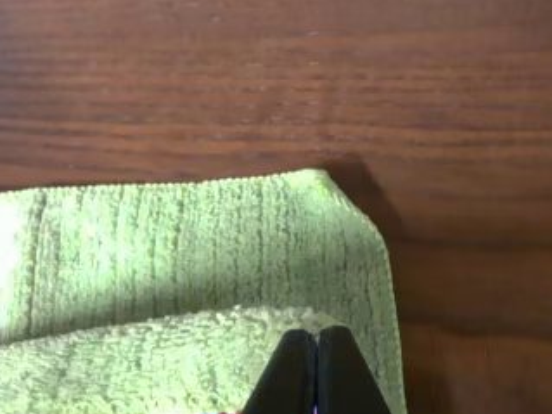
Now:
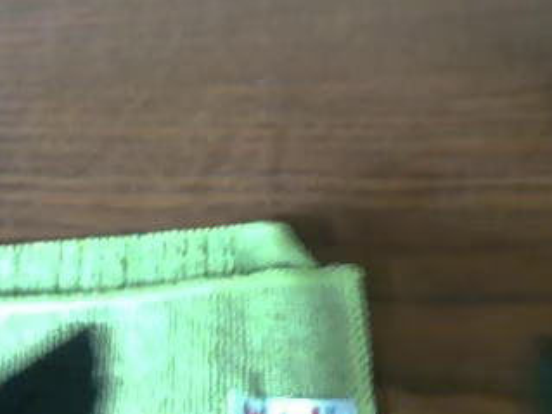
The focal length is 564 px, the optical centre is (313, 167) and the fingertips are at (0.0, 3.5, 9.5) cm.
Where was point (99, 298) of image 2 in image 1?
[157, 236]
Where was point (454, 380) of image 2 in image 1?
[500, 321]
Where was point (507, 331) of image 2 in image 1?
out of view
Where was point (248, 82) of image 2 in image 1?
[299, 34]
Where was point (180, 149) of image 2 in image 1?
[234, 99]
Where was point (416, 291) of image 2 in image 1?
[462, 238]
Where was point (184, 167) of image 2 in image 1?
[237, 115]
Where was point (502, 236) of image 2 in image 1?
[549, 187]
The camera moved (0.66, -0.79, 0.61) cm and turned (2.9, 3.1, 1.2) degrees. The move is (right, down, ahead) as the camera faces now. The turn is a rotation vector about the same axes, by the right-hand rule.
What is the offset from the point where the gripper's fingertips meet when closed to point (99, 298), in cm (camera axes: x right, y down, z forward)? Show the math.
In image 1: (157, 236)
Lens distortion: small
Corrected for the turn = (157, 236) rotated by (-2.9, -3.1, -1.2) degrees = (124, 270)
Parallax in y = 270 − 298 = -28 px
Pixels from centre = 270 − 167 = 103 px
Depth = (focal length × move down − pixels from centre × move ahead) / parallax = (564 × (-0.79) − 103 × 0.61) / (-28) = (-445.56 − 62.83) / (-28) = -508.39 / (-28) = 18.2 cm
Right of the camera = (x − centre x) × depth / focal length = (99 − 313) × 18.2 / 564 = -6.9 cm
Down from the camera = (y − centre y) × depth / focal length = (298 − 167) × 18.2 / 564 = 4.2 cm
From the fingertips = (right, down, depth) − fingertips = (-6.9, 4.2, 18.2) − (0.0, 3.5, 9.5) = (-6.9, 0.7, 8.7) cm
Is that point where the fingertips would close? no
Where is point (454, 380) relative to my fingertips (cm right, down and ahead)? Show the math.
In image 1: (500, 321)
Lens distortion: small
Corrected for the turn = (500, 321) rotated by (-2.9, -3.1, -1.2) degrees = (473, 346)
Parallax in y = 346 − 380 = -34 px
Pixels from centre = 346 − 167 = 179 px
Depth = (focal length × move down − pixels from centre × move ahead) / parallax = (564 × (-0.79) − 179 × 0.61) / (-34) = (-445.56 − 109.19) / (-34) = -554.75 / (-34) = 16.3 cm
Right of the camera = (x − centre x) × depth / focal length = (454 − 313) × 16.3 / 564 = 4.1 cm
Down from the camera = (y − centre y) × depth / focal length = (380 − 167) × 16.3 / 564 = 6.2 cm
From the fingertips = (right, down, depth) − fingertips = (4.1, 6.2, 16.3) − (0.0, 3.5, 9.5) = (4.1, 2.7, 6.8) cm
Is that point where the fingertips would close? no
